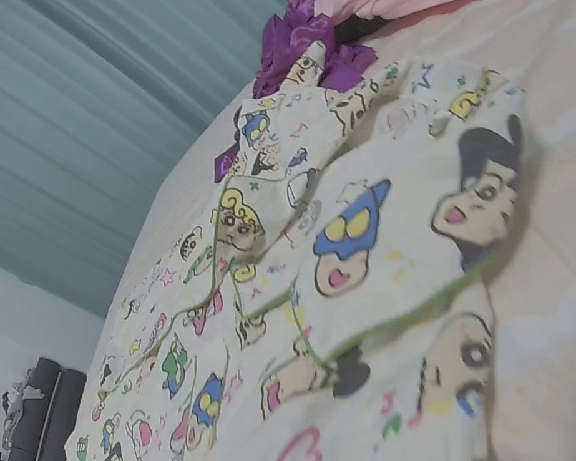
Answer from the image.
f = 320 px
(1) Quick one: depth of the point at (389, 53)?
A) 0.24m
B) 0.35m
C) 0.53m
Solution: B)
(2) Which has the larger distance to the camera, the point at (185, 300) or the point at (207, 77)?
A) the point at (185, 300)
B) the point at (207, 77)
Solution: B)
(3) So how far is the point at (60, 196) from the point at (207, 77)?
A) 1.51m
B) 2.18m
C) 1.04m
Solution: C)
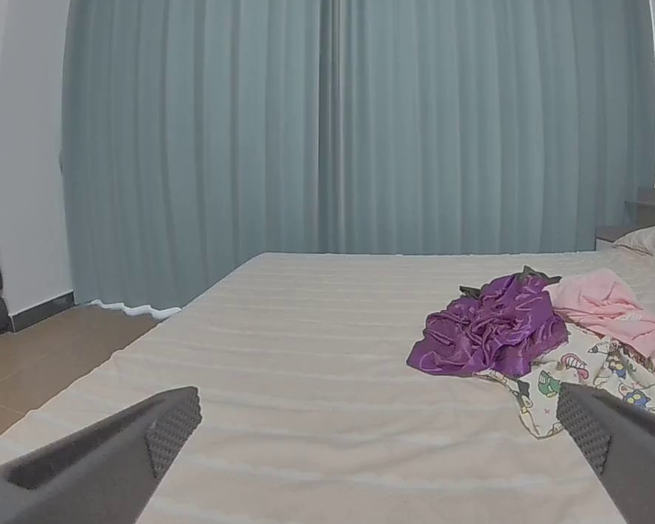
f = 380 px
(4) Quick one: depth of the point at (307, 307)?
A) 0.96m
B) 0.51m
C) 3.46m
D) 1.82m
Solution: A)
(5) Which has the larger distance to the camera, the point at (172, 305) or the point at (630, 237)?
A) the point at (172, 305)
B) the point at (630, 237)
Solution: A)
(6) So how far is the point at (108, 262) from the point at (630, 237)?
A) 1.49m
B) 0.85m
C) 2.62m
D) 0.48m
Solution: C)
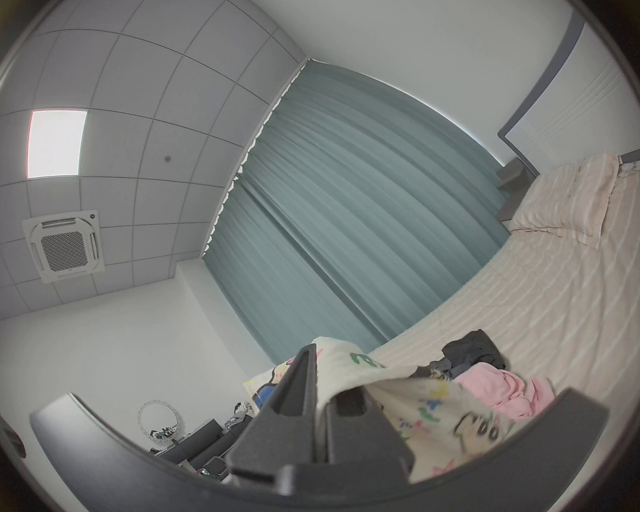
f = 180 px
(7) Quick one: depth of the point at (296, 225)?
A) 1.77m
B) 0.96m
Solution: A)
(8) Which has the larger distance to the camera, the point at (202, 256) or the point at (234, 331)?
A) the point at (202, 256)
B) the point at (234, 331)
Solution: A)
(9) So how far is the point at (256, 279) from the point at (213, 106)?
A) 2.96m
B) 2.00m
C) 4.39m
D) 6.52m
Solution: B)
